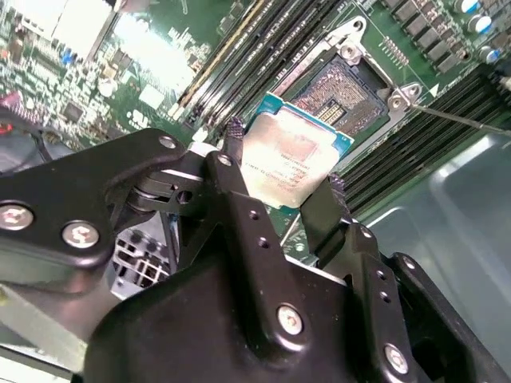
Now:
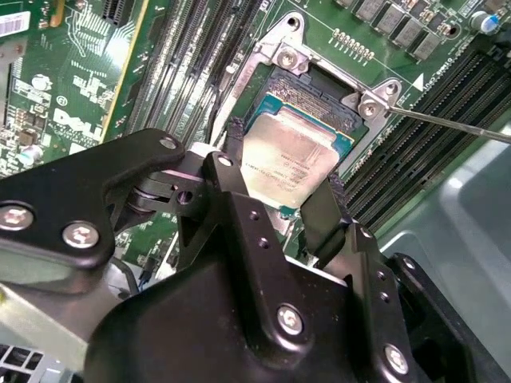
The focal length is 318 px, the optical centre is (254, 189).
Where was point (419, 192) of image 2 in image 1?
[414, 177]
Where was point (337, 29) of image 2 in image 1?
[387, 37]
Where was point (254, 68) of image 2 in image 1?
[318, 53]
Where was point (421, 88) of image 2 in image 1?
[435, 95]
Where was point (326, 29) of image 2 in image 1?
[380, 36]
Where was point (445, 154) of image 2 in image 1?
[440, 149]
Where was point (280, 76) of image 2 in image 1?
[338, 63]
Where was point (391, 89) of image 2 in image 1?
[413, 91]
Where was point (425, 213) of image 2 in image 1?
[417, 194]
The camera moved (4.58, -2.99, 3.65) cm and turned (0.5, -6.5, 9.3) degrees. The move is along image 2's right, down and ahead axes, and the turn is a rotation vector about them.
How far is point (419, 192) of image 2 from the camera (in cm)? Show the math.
In image 1: (414, 177)
Lens distortion: small
With the camera's turn undone = (414, 177) rotated by (-0.5, 6.5, -9.3) degrees = (458, 149)
Parallax in y = 149 - 192 = -43 px
Pixels from centre = 149 - 189 = -40 px
Depth = (focal length * move down - pixels from centre * move ahead) / parallax = (318 * (-2.99) - (-40) * 3.65) / (-43) = (-950.82 - (-146)) / (-43) = -804.82 / (-43) = 18.7 cm
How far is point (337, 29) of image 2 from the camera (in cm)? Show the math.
In image 1: (387, 37)
Lens distortion: small
With the camera's turn undone = (387, 37) rotated by (-0.5, 6.5, -9.3) degrees = (403, 9)
Parallax in x = 403 - 337 = 66 px
Pixels from centre = 403 - 254 = 149 px
Depth = (focal length * move right - pixels from centre * move ahead) / parallax = (318 * 4.58 - 149 * 3.65) / 66 = (1456.44 - 543.85) / 66 = 912.59 / 66 = 13.8 cm
